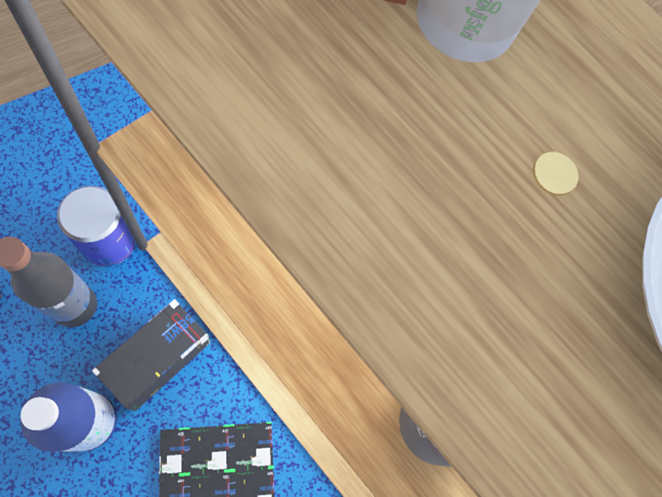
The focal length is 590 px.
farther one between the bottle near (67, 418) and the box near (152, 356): the box
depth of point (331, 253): 247 mm
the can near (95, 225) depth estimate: 713 mm
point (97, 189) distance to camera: 727 mm
